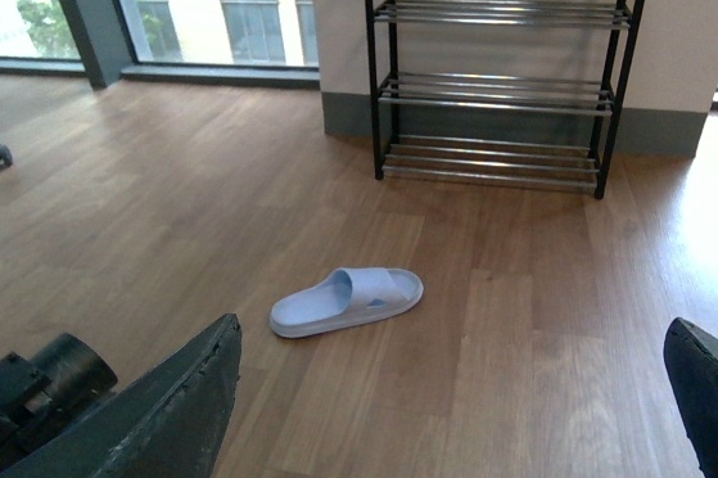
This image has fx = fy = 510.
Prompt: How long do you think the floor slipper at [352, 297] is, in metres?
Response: I'd put the floor slipper at [352, 297] at 0.247 metres.

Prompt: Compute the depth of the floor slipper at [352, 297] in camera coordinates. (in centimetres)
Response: Close to 79.1 centimetres.

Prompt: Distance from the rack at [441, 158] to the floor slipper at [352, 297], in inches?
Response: They're about 23.4 inches apart.

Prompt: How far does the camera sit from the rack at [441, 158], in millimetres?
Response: That's 1292 millimetres.

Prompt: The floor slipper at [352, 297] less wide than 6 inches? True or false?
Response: True

